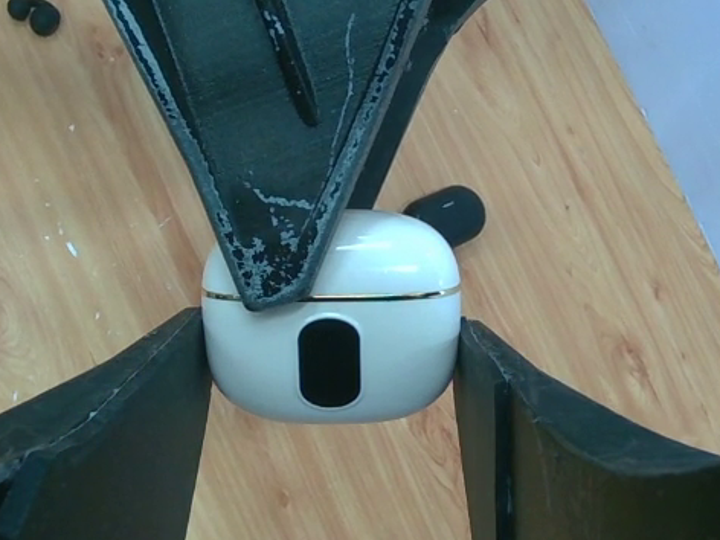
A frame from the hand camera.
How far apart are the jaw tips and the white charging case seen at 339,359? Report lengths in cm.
2.2 cm
